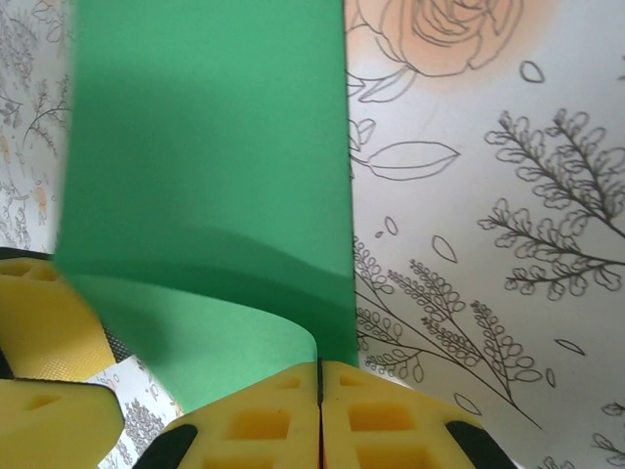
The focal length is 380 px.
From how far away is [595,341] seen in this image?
0.07 metres

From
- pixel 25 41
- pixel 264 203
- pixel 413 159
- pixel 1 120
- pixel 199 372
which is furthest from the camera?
pixel 1 120

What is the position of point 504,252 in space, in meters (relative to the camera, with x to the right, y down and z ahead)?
(0.038, 0.004, 0.075)

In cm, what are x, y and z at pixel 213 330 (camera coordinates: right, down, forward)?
(-3.4, 3.2, 12.8)

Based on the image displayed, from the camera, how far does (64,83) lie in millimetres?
177

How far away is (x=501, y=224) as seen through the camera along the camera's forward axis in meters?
0.07

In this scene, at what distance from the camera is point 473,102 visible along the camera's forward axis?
0.07 metres

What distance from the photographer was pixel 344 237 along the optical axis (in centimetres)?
9.7

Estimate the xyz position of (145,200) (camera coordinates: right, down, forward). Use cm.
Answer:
(-6.3, -1.2, 14.1)

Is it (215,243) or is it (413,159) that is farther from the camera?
(215,243)

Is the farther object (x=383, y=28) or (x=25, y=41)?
(x=25, y=41)

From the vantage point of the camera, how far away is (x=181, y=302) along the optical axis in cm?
13.3

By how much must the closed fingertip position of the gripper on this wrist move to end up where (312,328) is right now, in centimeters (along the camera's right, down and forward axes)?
(-0.2, -0.9, 1.5)

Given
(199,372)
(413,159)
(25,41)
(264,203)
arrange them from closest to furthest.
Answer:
1. (413,159)
2. (264,203)
3. (199,372)
4. (25,41)

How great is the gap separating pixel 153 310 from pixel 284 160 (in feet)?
0.25

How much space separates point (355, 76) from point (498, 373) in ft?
0.24

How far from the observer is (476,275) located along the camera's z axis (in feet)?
0.26

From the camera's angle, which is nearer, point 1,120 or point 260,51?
point 260,51

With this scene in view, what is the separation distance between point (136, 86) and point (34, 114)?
0.12 meters

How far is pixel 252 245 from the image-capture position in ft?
0.38

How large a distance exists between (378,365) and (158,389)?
0.440ft

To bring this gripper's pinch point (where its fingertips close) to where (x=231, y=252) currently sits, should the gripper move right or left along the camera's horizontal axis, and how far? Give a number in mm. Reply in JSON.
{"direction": "left", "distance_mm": 27}

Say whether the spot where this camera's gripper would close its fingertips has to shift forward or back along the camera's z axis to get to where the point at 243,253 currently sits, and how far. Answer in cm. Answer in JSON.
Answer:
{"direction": "forward", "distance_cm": 2.4}

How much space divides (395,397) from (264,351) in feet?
0.19

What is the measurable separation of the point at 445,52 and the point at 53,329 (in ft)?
0.48

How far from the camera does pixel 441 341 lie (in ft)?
0.29

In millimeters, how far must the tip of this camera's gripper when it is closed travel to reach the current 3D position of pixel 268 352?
29
